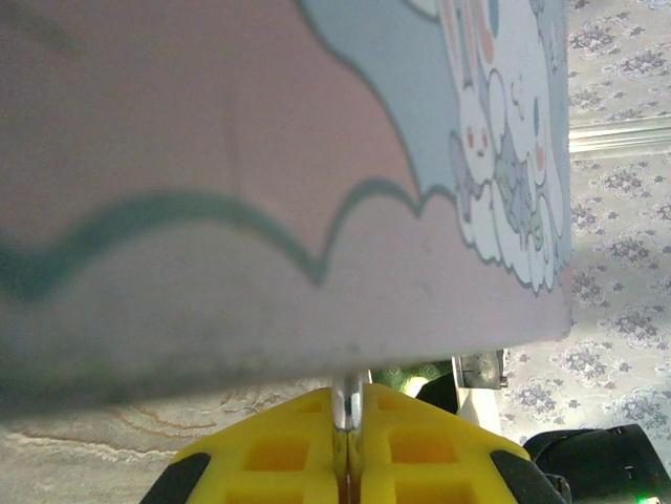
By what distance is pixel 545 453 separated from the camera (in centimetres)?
21.4

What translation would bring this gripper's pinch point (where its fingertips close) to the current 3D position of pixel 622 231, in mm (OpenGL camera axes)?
(426, 65, -509)

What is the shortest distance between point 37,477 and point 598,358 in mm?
640

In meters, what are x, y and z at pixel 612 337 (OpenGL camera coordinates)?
(0.383, -0.117, -0.557)

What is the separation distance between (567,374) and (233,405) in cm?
56.7

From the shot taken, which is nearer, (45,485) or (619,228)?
(45,485)

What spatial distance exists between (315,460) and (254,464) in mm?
11

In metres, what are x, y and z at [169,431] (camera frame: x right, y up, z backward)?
(-0.046, -0.050, -0.115)

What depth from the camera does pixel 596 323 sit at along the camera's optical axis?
0.571m

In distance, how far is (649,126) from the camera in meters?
0.610

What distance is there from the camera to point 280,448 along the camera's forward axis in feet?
0.230

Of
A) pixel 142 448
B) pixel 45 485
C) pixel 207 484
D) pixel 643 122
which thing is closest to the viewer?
pixel 207 484

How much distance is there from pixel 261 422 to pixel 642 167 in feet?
2.473

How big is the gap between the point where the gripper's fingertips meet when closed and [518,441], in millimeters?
575

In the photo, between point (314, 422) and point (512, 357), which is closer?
point (314, 422)

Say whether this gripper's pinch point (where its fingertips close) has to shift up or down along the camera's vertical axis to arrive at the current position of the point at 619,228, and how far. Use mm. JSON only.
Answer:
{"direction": "up", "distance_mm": 70}

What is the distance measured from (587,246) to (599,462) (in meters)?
0.502

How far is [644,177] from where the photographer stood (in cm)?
61.8

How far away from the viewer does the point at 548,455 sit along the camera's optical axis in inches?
8.35

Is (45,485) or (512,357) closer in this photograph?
(45,485)

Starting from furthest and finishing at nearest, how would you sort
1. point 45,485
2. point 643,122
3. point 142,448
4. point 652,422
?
point 643,122 > point 652,422 > point 142,448 > point 45,485

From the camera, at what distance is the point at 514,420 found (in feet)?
1.869

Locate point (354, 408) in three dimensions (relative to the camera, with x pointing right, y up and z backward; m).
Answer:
(0.004, -0.025, -0.066)

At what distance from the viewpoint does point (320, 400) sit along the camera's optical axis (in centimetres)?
8.1

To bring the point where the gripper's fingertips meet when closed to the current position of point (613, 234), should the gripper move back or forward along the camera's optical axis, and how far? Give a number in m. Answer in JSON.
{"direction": "forward", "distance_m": 0.513}

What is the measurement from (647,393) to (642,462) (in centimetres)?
42.9

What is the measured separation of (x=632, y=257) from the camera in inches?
23.01
